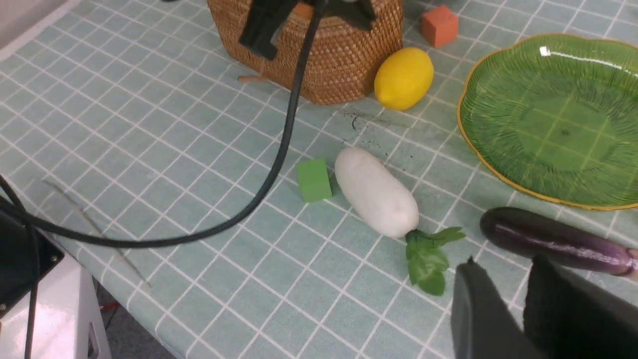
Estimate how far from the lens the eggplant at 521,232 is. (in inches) 17.4 in
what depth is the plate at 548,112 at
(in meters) 0.557 m
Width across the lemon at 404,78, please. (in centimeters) 8.1 cm
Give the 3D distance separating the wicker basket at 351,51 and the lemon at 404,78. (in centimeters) 7.2 cm
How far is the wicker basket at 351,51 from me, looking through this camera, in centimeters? 53.6 cm
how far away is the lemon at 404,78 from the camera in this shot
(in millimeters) 546 mm
